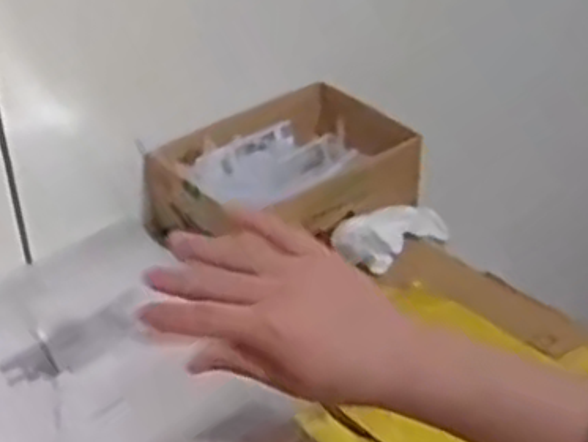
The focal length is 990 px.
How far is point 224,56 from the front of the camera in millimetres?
1472

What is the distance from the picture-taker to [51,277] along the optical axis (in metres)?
0.757

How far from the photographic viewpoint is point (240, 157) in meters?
0.859

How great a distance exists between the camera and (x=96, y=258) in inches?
30.62

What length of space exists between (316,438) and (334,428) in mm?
14

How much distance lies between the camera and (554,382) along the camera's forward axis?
19.26 inches

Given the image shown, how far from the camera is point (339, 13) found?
1.437 metres

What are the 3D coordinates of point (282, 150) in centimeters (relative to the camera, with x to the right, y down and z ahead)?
(-1.0, -6.2, 88.2)

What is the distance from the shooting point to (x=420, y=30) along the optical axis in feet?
4.673

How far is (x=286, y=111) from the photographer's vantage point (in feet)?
2.901

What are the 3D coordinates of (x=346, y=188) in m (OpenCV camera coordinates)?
(0.041, -0.026, 0.816)

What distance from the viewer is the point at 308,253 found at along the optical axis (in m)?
0.535

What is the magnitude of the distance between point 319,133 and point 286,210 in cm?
14.2

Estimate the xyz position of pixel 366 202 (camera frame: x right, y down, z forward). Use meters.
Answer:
(0.059, -0.015, 0.825)
